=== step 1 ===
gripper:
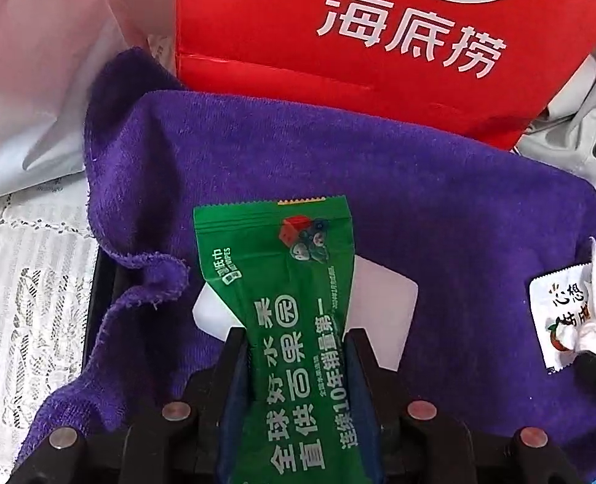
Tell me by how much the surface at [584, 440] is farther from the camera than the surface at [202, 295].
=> About 32 millimeters
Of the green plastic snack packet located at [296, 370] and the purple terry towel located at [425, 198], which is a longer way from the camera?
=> The purple terry towel
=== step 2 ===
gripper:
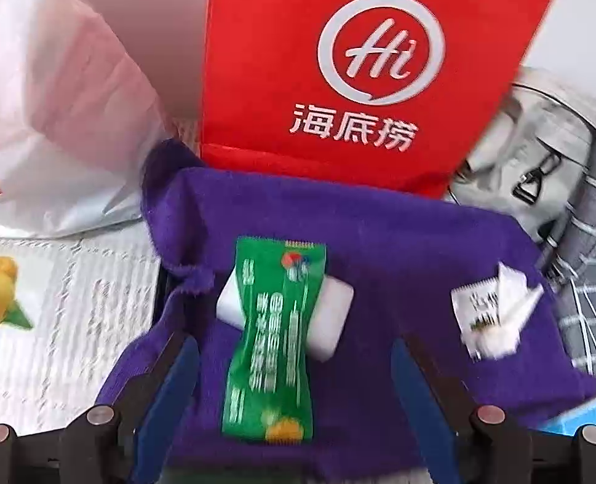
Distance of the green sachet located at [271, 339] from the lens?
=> About 220 millimeters
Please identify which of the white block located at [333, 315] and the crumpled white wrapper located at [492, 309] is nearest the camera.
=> The white block
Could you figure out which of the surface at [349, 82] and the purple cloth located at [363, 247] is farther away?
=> The purple cloth located at [363, 247]
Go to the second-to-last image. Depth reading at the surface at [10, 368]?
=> About 126 millimeters
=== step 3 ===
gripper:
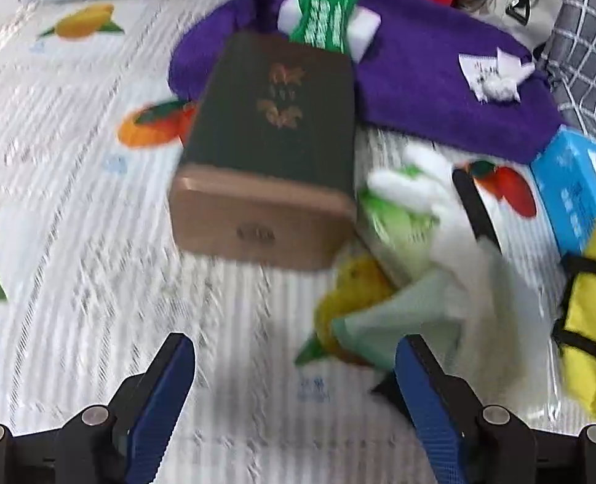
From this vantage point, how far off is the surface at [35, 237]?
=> About 176 millimeters
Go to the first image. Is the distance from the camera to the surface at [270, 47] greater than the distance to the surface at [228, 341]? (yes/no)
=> Yes
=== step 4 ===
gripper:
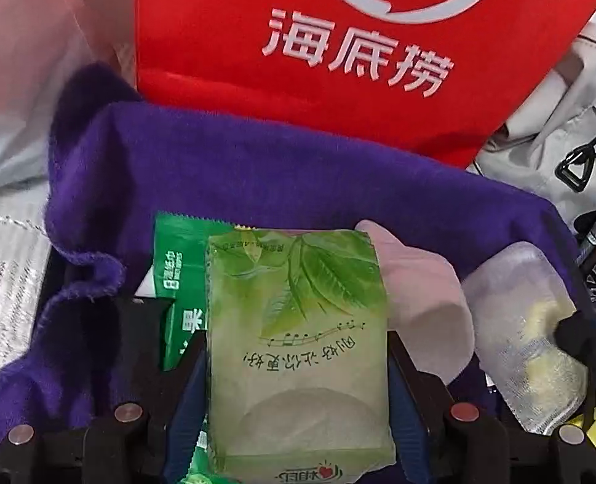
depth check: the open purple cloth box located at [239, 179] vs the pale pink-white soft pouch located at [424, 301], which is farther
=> The open purple cloth box
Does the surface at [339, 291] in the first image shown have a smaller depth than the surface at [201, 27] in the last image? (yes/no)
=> Yes
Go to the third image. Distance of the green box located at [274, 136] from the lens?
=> About 161 millimeters
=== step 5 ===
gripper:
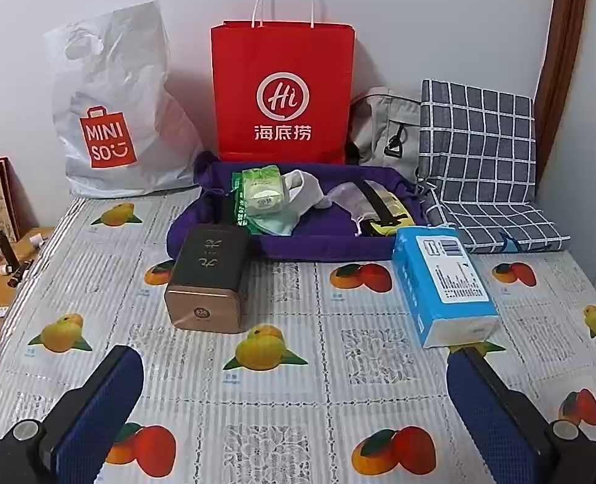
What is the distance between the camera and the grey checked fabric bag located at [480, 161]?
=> About 611 millimeters
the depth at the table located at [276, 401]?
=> About 350 millimeters
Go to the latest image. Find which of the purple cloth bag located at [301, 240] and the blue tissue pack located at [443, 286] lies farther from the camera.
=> The purple cloth bag
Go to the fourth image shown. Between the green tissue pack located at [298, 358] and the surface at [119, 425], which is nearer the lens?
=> The surface at [119, 425]
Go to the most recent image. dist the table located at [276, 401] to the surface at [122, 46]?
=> About 490 millimeters
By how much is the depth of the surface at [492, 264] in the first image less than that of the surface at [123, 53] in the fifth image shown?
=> 234 millimeters
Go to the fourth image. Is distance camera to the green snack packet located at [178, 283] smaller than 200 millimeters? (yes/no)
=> Yes
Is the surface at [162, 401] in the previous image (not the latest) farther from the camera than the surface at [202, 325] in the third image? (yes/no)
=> No
